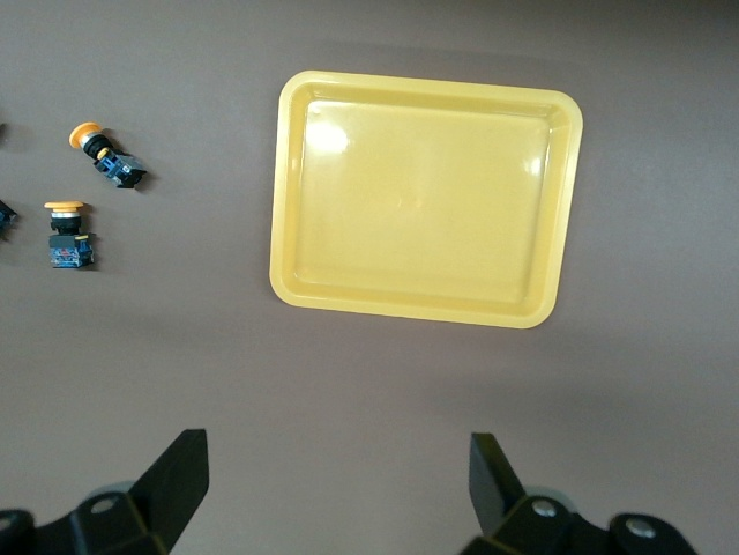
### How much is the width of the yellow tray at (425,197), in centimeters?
About 33.6 centimeters.

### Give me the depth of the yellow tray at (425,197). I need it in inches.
About 20.9 inches.

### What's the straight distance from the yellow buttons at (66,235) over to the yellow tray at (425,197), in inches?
About 17.1 inches.

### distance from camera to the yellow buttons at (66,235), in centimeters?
About 53.5 centimeters.

